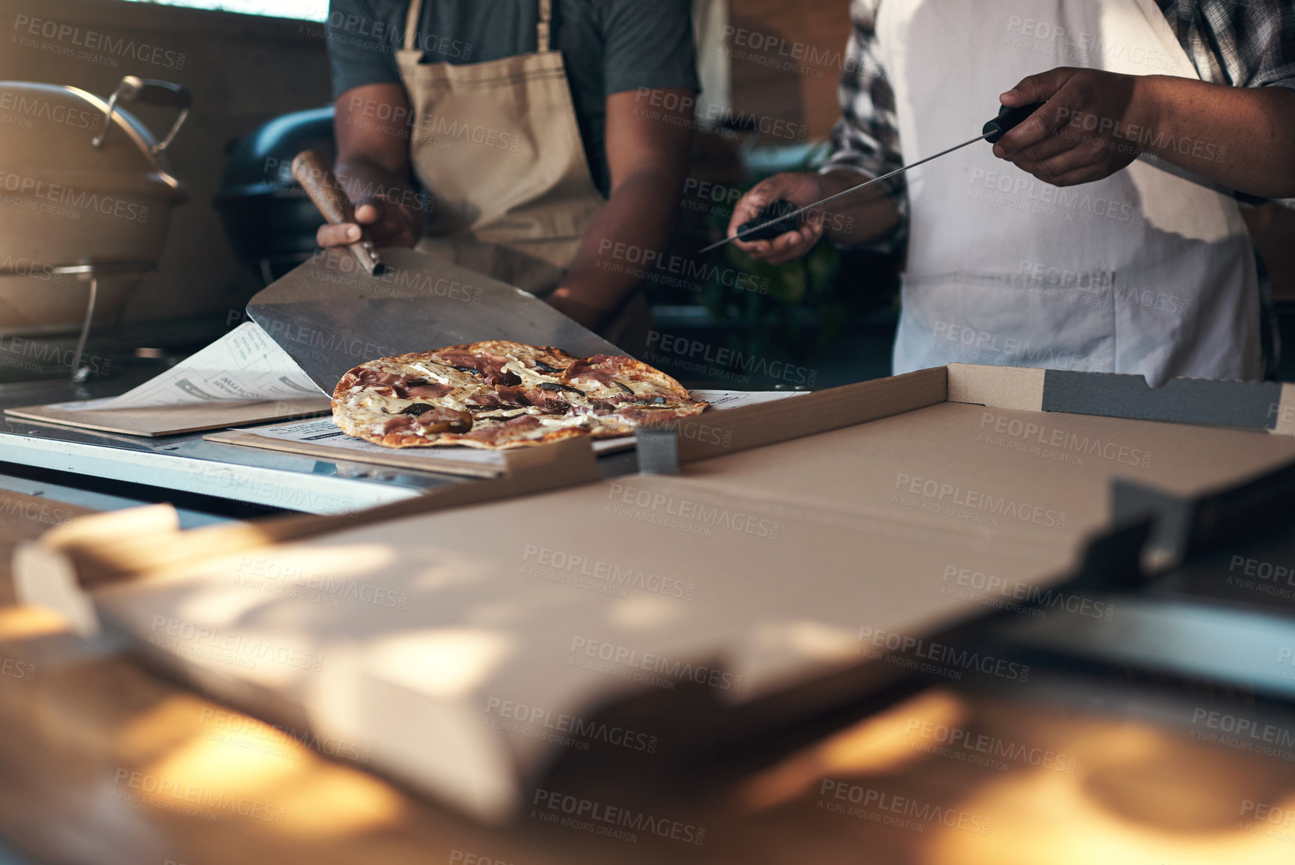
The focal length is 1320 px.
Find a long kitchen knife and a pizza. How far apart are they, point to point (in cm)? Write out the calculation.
Long kitchen knife: pixel (789, 214), depth ≈ 104.9 cm
Pizza: pixel (504, 396), depth ≈ 101.7 cm
Difference in the image plane ≈ 26.7 cm
Depth difference = 104.9 - 101.7 = 3.2 cm
Distance = sqrt(difference in the image plane^2 + depth difference^2) = sqrt(26.7^2 + 3.2^2) = 26.9 cm
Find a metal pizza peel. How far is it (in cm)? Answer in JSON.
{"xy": [397, 305], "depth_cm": 113.4}
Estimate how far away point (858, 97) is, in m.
1.37
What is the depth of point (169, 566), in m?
0.59
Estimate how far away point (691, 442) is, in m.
0.75
